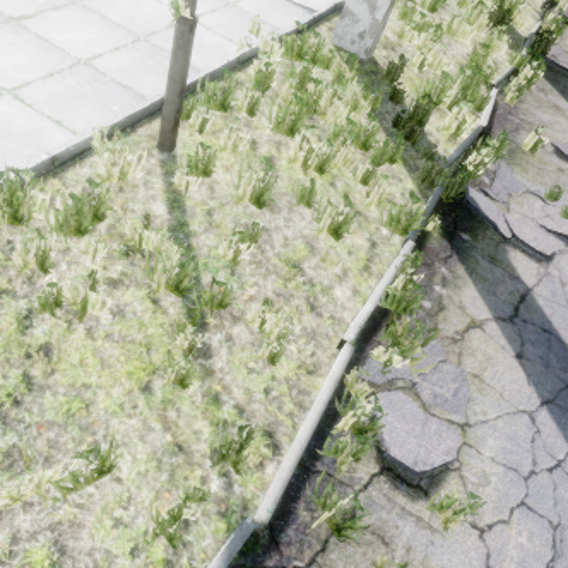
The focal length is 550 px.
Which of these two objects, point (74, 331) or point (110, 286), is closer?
point (74, 331)

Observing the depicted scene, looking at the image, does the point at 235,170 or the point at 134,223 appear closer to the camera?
the point at 134,223

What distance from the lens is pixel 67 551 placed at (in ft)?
9.59

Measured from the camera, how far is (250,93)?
5880 mm

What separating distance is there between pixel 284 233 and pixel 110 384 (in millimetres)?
2098

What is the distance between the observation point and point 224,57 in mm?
6744

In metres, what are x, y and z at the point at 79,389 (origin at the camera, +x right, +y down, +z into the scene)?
(-1.29, 0.65, 3.49)

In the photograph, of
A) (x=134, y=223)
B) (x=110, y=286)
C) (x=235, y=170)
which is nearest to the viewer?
(x=110, y=286)

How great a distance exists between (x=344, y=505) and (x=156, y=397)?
135 cm

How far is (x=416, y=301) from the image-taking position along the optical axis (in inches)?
180

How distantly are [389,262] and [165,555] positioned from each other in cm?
311

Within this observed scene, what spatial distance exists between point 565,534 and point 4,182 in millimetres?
4555

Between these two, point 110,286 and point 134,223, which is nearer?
point 110,286

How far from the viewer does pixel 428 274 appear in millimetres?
5143

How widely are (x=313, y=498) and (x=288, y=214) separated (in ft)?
8.56

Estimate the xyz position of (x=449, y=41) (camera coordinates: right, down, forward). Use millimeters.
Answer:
(2869, -4228, 9284)

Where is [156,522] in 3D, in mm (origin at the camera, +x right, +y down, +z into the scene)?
(-700, 1300, 3088)

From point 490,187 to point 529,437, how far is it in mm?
3285

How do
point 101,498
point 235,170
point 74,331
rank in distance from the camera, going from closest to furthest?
point 101,498 < point 74,331 < point 235,170

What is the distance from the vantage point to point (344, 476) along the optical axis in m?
3.62

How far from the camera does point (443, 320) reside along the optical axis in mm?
4806

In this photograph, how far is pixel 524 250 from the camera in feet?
19.1

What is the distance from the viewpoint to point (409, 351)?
164 inches
